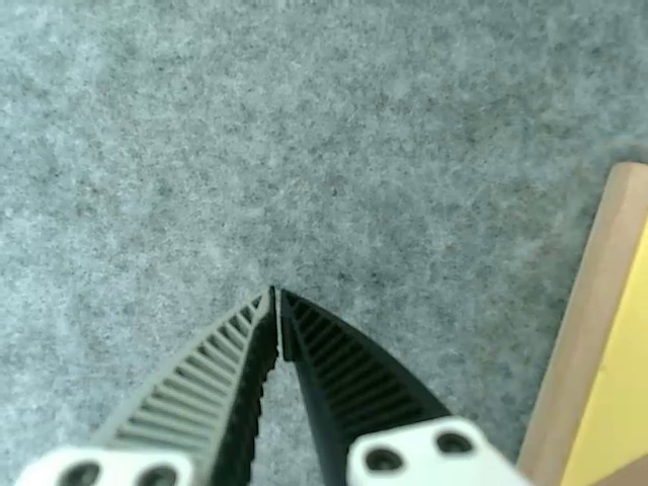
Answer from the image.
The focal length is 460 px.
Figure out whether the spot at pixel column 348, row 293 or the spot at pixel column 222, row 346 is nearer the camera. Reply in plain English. Between the spot at pixel column 222, row 346 and the spot at pixel column 348, row 293, the one that comes first in depth is the spot at pixel column 222, row 346.
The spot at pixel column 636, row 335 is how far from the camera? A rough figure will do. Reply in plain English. The picture puts the spot at pixel column 636, row 335 at a depth of 0.14 meters.
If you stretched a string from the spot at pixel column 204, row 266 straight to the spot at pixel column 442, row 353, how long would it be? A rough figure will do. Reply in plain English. In the real scene, the spot at pixel column 204, row 266 and the spot at pixel column 442, row 353 are separated by 0.08 meters, point to point.
